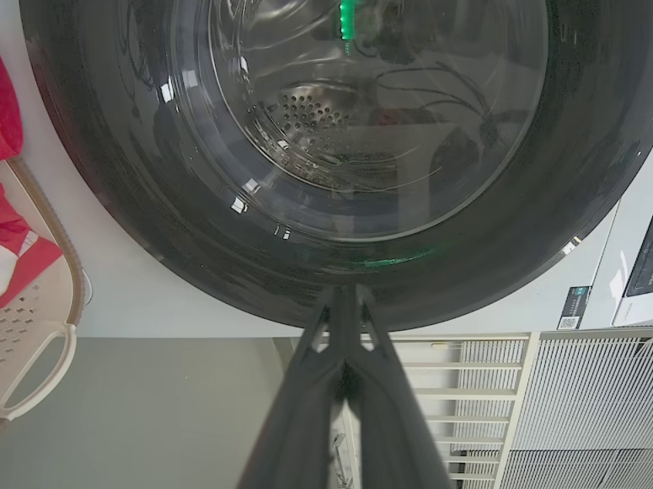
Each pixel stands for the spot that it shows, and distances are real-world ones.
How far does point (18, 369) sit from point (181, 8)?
40.1cm

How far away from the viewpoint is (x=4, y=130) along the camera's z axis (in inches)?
13.74

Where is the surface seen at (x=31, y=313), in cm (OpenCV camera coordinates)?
(-33.3, 7.8, 46.3)

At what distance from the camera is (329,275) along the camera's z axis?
0.44 m

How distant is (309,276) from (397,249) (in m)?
0.10

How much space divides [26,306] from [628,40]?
617 millimetres

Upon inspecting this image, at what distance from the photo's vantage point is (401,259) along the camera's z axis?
0.43m

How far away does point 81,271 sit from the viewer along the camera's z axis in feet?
1.52

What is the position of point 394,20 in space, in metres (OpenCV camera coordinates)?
(0.058, -0.188, 0.343)

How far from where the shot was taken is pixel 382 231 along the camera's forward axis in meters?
0.43

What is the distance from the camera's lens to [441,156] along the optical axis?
1.287 feet

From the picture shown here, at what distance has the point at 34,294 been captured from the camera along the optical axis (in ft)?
1.51

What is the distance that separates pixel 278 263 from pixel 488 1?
0.996 ft

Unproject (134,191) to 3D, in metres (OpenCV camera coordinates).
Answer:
(-0.172, -0.048, 0.374)

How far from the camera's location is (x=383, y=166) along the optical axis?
41.3cm

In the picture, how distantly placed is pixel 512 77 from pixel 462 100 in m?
0.05

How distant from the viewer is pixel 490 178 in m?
0.38
